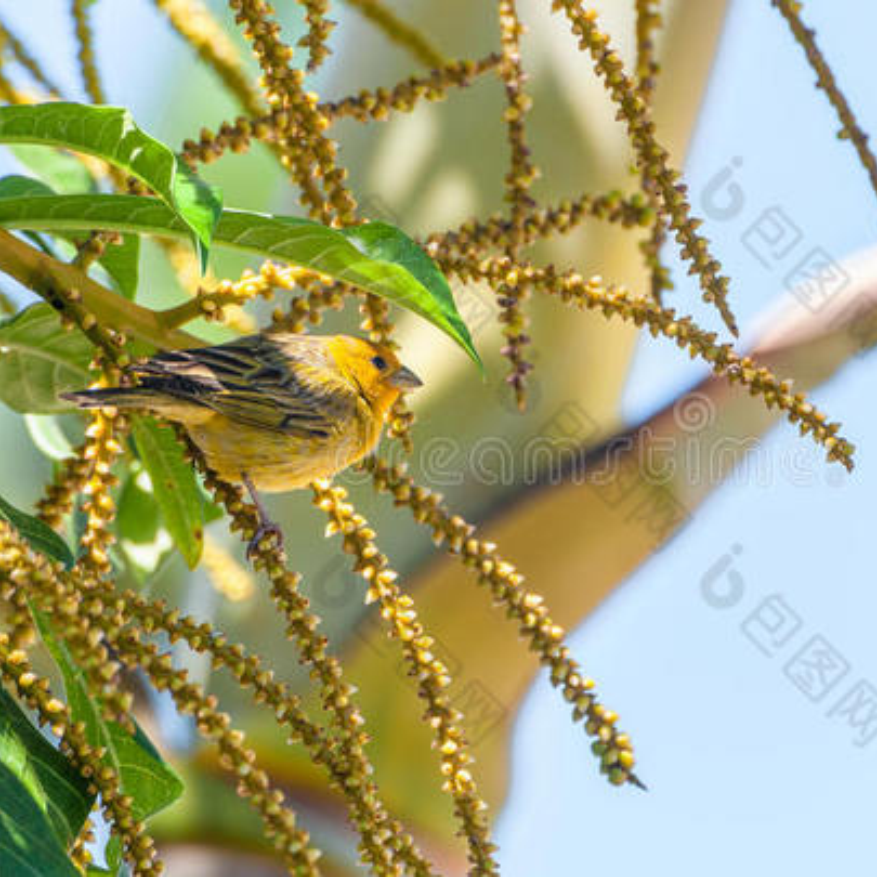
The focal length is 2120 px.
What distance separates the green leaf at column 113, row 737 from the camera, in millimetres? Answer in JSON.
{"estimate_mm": 594}

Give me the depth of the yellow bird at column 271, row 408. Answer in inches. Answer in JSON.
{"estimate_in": 28}

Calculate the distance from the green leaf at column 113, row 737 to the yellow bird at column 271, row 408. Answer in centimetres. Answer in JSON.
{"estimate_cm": 15}

